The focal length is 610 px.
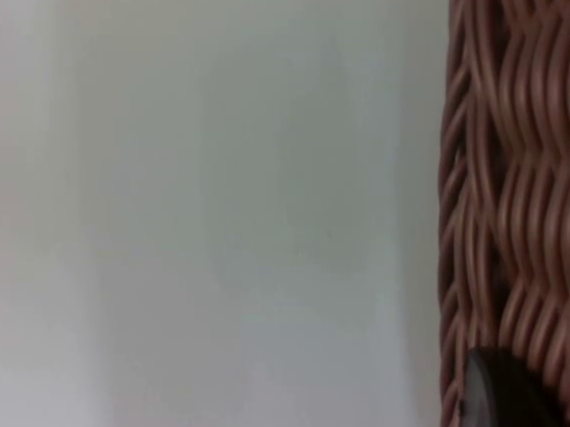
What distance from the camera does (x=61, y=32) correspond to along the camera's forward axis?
20.1 centimetres

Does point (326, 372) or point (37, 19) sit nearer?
point (37, 19)

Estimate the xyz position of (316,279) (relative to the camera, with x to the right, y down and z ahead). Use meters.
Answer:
(0.012, 0.026, 0.237)

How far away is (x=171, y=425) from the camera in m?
0.218

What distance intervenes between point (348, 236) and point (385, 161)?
0.034 m

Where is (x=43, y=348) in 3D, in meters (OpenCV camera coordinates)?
(-0.079, 0.044, 0.201)

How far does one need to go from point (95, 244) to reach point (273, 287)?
6.6cm

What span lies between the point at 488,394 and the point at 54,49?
6.53 inches

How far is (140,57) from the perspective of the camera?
0.692ft

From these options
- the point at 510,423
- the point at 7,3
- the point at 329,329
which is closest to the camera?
the point at 510,423

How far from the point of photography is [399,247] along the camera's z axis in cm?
25.0

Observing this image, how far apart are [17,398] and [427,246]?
0.534 feet

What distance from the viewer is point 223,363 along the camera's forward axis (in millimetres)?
224

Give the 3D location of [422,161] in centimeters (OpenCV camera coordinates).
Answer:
(5.7, -2.2, 25.2)

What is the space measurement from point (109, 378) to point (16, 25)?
0.389 feet

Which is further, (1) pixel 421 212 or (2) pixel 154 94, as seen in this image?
(1) pixel 421 212

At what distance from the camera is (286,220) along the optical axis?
0.232 m

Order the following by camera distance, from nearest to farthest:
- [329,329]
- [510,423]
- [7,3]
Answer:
[510,423]
[7,3]
[329,329]

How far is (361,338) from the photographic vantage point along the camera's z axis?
24.6cm

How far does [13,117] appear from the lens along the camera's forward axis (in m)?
0.197

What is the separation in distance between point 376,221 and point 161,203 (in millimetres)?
86

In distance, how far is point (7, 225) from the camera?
0.197 m
